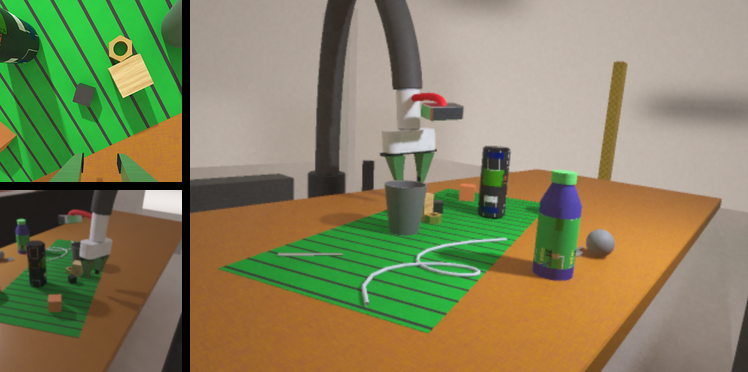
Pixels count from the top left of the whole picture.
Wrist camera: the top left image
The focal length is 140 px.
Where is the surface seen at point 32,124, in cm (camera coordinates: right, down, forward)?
(-8.6, 5.0, 19.8)

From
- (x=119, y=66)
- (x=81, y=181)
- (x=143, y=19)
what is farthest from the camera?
(x=81, y=181)

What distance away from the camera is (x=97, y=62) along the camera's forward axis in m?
0.173

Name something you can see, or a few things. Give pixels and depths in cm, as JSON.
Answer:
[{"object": "block", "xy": [83, 94], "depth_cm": 16.0}, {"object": "nut", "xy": [124, 42], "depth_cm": 15.5}]

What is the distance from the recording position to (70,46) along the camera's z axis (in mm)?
173

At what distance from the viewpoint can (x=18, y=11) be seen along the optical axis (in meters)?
0.171

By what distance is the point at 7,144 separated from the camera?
0.675 ft

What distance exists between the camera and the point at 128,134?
0.187 metres

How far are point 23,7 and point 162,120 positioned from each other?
22.9 centimetres

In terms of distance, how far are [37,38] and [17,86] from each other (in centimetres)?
7.3

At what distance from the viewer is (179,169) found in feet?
0.623

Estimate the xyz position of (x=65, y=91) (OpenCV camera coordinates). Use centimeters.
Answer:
(-3.5, 0.1, 18.4)

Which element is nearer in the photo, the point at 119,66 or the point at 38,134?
the point at 119,66

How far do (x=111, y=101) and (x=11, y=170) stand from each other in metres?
0.195

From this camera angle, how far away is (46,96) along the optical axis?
18.8 centimetres

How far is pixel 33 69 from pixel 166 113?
0.187 metres

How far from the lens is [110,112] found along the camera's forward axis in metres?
0.184
